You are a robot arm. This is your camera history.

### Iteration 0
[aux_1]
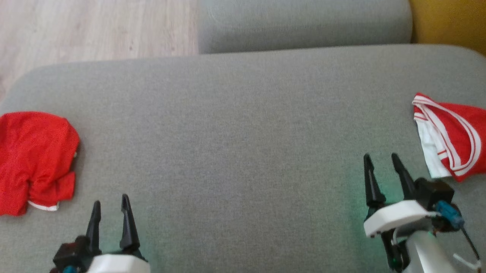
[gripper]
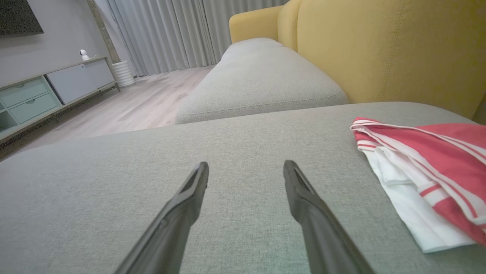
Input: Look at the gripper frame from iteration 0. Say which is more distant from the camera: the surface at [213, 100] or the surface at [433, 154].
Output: The surface at [213, 100]

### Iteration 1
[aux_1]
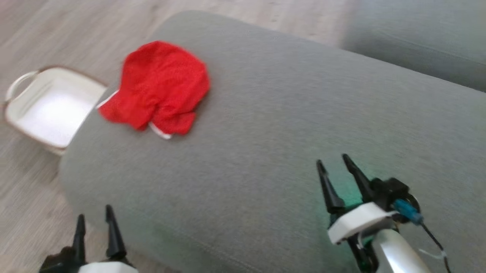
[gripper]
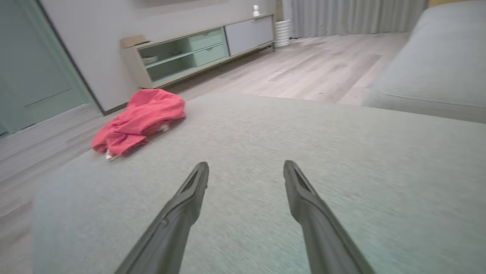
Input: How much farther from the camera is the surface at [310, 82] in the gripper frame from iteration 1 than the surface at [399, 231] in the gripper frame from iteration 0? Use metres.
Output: 1.349 m
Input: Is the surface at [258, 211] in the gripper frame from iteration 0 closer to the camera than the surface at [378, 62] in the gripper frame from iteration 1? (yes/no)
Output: Yes

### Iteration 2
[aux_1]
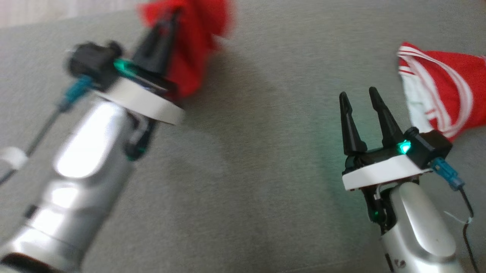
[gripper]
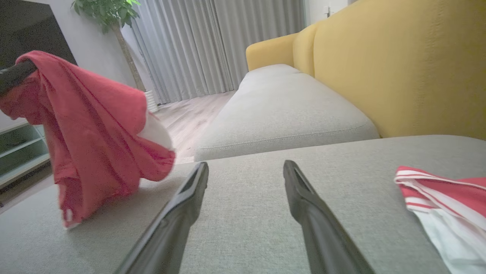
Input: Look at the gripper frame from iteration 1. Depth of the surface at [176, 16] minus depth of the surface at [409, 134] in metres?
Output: 1.778 m
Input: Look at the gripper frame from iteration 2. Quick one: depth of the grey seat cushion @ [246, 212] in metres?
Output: 0.236 m
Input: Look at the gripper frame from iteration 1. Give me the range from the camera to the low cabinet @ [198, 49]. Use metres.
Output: 1.923 m
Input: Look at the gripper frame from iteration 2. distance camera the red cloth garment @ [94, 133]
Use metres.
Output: 0.262 m
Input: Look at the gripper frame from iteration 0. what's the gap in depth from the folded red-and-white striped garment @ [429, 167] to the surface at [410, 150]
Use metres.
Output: 0.025 m
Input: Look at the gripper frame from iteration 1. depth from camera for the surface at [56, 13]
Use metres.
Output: 1.353 m
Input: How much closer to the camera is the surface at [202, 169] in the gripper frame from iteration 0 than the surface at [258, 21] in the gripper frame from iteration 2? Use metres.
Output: 2.930 m
